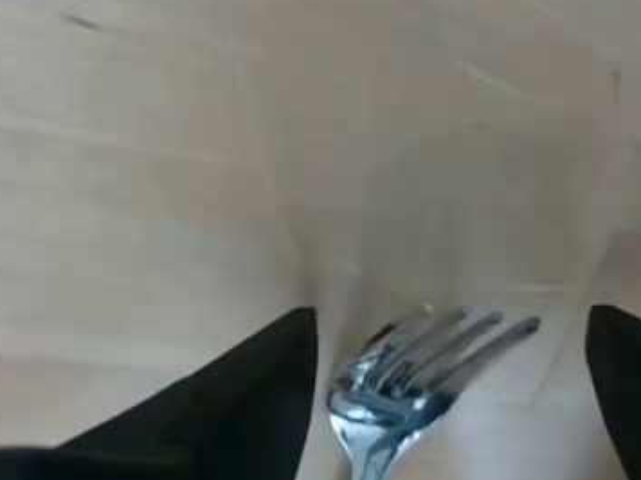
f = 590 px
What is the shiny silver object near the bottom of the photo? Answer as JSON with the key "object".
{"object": "fork"}

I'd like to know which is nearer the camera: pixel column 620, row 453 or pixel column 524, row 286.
pixel column 620, row 453

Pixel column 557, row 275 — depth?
10.6 centimeters

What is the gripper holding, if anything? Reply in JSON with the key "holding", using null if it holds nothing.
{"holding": null}

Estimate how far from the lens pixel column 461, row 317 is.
11.2 centimeters

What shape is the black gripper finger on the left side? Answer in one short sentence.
It is a wedge shape with a slanted upper edge.

